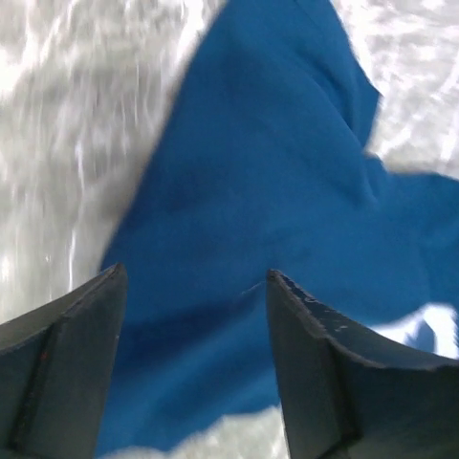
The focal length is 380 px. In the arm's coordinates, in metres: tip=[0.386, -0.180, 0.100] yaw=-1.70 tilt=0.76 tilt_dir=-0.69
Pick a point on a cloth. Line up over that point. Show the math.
Cloth: pixel (261, 181)
Where the gripper would land: (138, 229)
Error right in the image ≈ 0.077 m
Error up in the image ≈ 0.026 m
Image right, in the arm's axes = (cos(yaw), sin(yaw)) = (cos(-1.70), sin(-1.70)) = (-0.129, -0.992)
Image up, in the arm's axes = (-sin(yaw), cos(yaw)) = (0.992, -0.129)
Move = error right * image right + error up * image up = 0.077 * (-0.129, -0.992) + 0.026 * (0.992, -0.129) = (0.016, -0.080) m
Goal = tip + move = (0.386, -0.180) + (0.016, -0.080) = (0.402, -0.260) m
Distance to move = sqrt(0.016^2 + (-0.080)^2) = 0.082 m
Lined up already (within 0.02 m)? 0.082 >= 0.02, so no
